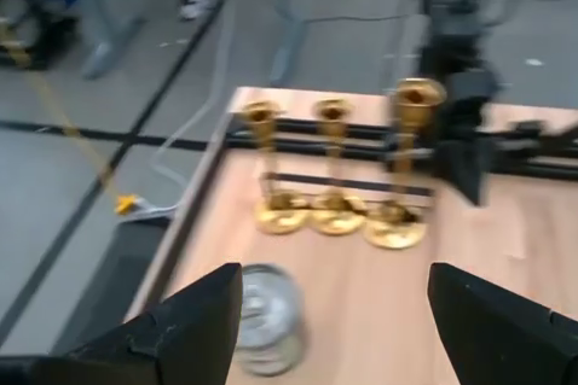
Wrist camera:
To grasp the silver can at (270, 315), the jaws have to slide left.
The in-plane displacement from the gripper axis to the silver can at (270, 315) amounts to 3.8 cm left and 13.1 cm down.
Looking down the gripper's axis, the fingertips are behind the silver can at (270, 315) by 17.7 cm.
